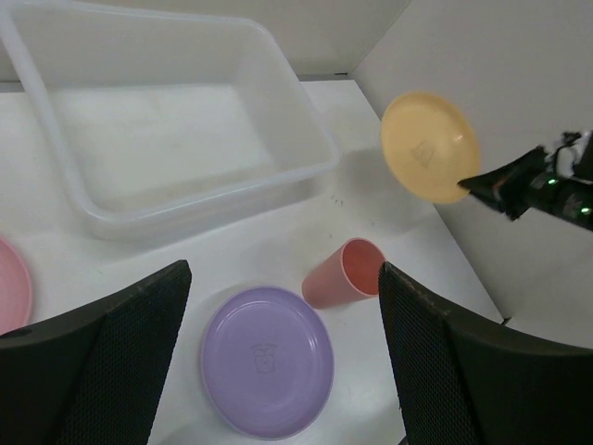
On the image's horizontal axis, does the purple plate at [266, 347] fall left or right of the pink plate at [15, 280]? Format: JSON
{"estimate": "right"}
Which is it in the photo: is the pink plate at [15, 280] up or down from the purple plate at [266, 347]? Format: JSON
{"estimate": "up"}
